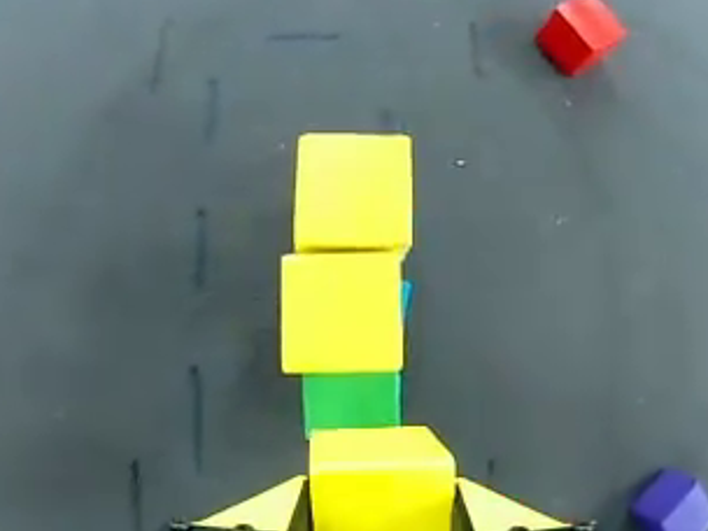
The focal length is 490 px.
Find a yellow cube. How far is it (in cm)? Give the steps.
Pixel: (352, 178)
Endpoints: (296, 193), (411, 193)
Size in the image = 411 - 296 = 115 px
Physical size ~ 3.0 cm
Depth = focal length * physical size / size in the image = 490 * 3.0 / 115 = 12.8 cm
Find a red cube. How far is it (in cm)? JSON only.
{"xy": [581, 31], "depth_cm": 19.9}
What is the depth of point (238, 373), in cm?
20.5
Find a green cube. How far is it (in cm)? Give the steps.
Pixel: (338, 399)
Endpoints: (303, 406), (398, 397)
Size in the image = sqrt((398 - 303)**2 + (406 - 397)**2) = 95 px
Physical size ~ 2.9 cm
Depth = focal length * physical size / size in the image = 490 * 2.9 / 95 = 15.0 cm
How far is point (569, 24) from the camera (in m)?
0.200
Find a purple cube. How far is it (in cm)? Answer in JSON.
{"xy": [674, 508], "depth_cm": 18.6}
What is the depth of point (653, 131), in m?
0.232
